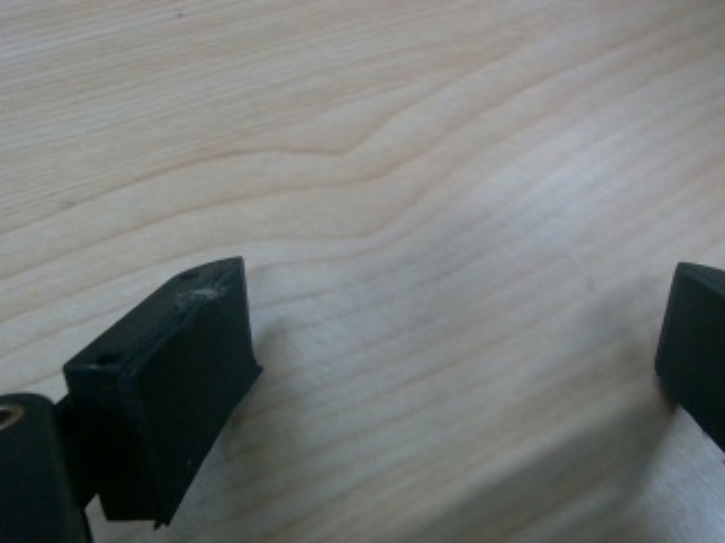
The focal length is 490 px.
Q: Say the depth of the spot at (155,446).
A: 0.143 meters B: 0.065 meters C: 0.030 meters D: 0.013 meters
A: B: 0.065 meters
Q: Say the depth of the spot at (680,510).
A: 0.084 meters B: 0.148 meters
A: A: 0.084 meters
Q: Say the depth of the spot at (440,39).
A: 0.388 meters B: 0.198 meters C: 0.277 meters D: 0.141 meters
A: D: 0.141 meters
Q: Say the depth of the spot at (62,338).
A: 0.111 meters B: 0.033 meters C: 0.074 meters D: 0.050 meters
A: A: 0.111 meters
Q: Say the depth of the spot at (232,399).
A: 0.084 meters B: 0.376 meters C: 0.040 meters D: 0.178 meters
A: A: 0.084 meters
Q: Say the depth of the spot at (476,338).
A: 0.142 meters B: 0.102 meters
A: B: 0.102 meters
